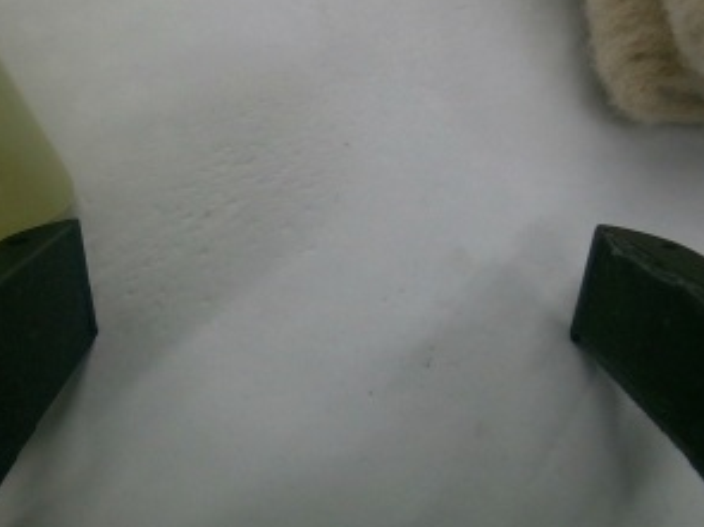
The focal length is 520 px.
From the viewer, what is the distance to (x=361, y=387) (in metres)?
0.096

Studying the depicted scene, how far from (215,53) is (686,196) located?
0.372 feet

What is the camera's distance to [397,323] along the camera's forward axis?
0.334 feet

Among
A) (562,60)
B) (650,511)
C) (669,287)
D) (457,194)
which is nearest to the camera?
(669,287)

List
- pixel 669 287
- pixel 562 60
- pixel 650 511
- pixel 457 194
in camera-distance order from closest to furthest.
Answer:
1. pixel 669 287
2. pixel 650 511
3. pixel 457 194
4. pixel 562 60

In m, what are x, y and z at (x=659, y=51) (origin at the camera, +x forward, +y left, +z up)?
(0.124, -0.069, 0.048)

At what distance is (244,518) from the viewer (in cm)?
8.4

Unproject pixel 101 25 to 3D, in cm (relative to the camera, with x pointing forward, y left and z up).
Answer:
(12.3, 6.3, 6.0)

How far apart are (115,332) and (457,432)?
0.065 metres

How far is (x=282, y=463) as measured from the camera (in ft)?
0.290

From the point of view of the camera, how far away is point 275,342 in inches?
3.82

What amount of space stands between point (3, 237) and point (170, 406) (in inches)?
1.65

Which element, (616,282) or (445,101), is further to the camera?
(445,101)

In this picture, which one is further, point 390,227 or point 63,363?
point 390,227

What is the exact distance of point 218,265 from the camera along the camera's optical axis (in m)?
0.102

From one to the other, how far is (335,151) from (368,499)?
7.1 cm

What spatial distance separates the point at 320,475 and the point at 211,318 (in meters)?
0.035

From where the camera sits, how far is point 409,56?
0.427 feet

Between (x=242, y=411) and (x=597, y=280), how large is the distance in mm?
64

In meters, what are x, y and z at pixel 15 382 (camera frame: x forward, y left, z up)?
(0.065, 0.045, -0.016)

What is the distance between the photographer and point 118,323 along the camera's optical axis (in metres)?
0.094

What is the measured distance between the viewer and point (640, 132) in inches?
5.07
